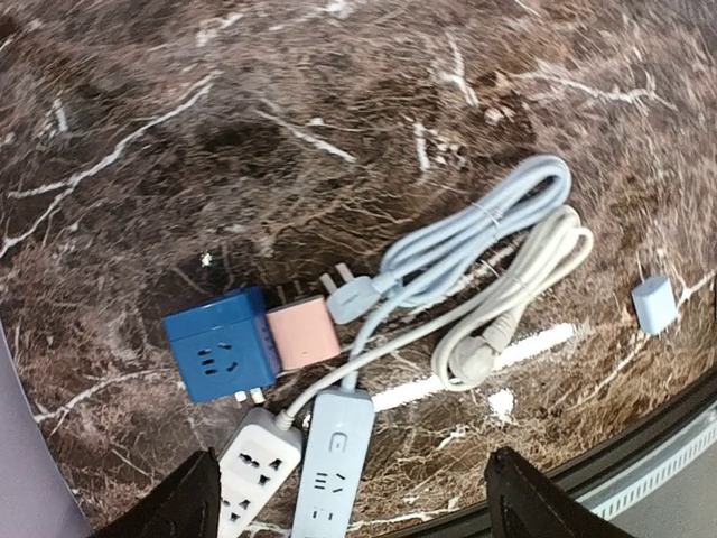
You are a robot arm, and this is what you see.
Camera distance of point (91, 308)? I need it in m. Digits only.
0.272

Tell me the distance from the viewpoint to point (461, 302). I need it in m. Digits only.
0.289

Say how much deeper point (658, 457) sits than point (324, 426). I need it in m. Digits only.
0.051

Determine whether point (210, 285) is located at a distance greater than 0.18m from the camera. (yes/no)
Yes

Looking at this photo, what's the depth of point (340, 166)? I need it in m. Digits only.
0.278

